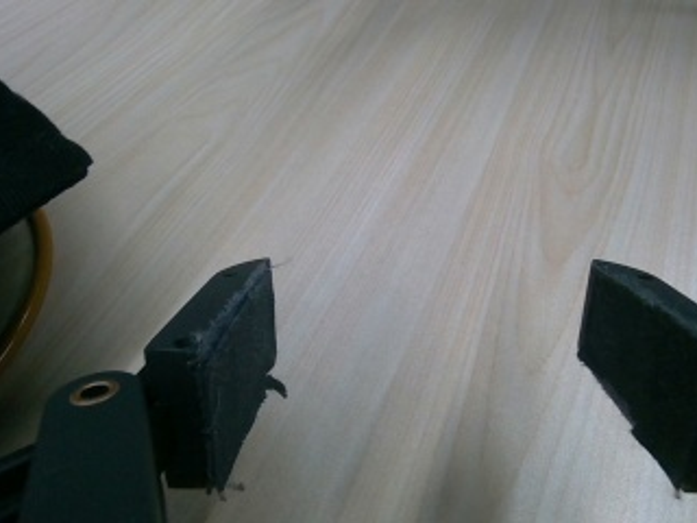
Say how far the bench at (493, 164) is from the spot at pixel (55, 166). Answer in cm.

15.8 centimeters.

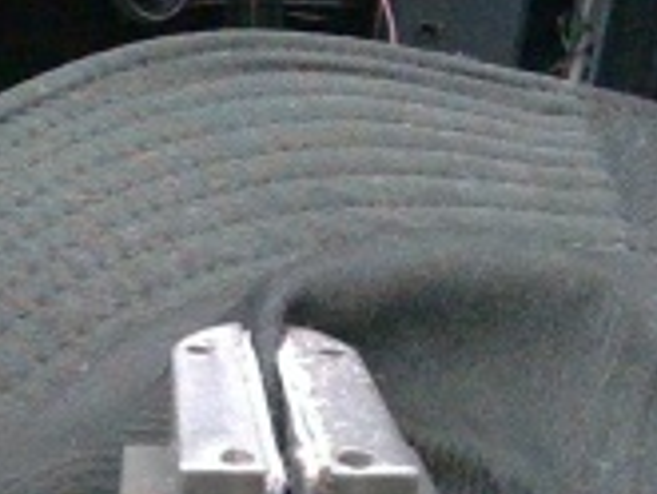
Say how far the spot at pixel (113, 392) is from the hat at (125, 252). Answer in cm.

2.4 centimeters.

